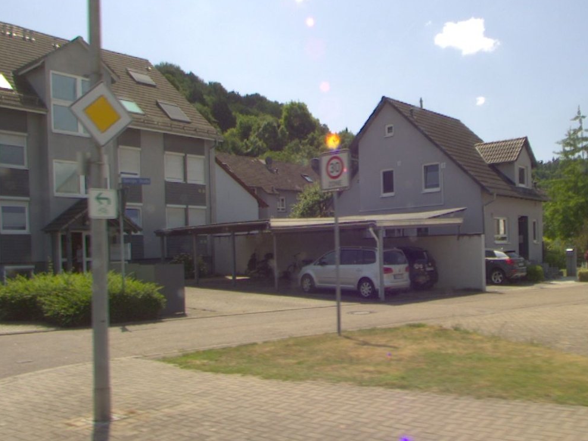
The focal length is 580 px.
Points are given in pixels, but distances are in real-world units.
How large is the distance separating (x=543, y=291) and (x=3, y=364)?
18.1 m

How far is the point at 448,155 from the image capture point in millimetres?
27912

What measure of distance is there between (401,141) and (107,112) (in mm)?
26117

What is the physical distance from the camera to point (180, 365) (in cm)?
806

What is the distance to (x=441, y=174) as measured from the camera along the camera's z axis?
28.5 metres

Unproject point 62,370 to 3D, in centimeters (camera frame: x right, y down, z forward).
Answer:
(-306, 194, 813)

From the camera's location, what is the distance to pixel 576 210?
44.1m

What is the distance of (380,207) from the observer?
31.2 metres

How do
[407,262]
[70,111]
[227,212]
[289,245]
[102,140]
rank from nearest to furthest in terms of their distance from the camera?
[70,111]
[102,140]
[407,262]
[289,245]
[227,212]

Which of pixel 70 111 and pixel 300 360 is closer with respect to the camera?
pixel 70 111

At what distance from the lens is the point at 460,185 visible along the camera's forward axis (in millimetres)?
27783

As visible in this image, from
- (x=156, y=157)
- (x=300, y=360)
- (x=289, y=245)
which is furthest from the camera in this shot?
(x=156, y=157)

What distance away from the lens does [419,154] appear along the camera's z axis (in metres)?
29.5

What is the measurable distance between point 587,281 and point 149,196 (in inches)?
844

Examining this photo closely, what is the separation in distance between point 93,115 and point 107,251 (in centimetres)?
2362

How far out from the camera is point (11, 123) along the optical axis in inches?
1025

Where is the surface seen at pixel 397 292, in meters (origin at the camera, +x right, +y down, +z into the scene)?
(3.60, 2.40, 19.96)

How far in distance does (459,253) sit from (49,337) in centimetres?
1500

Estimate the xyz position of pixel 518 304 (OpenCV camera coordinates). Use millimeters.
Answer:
(6523, 2315, 16256)

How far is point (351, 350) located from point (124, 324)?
280 inches

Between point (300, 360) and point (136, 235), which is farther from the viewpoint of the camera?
point (136, 235)

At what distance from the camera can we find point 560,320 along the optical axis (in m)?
12.0

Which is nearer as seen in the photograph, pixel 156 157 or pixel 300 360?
pixel 300 360
